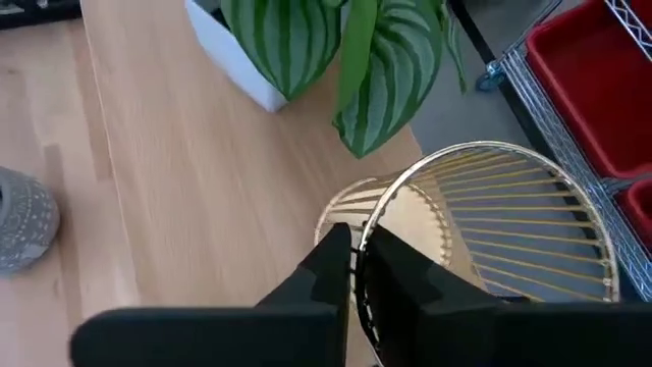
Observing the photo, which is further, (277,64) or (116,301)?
(116,301)

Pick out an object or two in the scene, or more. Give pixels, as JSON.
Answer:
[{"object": "gold wire basket", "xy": [489, 245]}]

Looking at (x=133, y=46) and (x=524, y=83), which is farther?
(x=524, y=83)

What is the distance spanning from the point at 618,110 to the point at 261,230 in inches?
51.26

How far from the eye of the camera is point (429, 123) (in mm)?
1175

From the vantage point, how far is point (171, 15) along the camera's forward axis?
0.245m

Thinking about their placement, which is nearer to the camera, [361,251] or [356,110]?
[361,251]

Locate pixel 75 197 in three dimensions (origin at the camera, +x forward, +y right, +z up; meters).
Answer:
(0.347, -0.264, -0.013)

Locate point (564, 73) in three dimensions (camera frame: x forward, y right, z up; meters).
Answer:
(1.090, 0.797, 0.369)

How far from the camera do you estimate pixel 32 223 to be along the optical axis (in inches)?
11.28

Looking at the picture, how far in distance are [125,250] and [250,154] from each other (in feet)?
0.707

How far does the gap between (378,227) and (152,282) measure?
150 mm

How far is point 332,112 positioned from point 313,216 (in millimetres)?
77

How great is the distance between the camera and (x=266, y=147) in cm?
22.1

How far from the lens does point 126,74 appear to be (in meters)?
0.225

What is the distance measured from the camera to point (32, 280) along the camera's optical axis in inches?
12.51

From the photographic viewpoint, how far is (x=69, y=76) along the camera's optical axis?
38.8cm

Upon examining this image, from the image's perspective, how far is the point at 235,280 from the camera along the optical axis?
0.193m
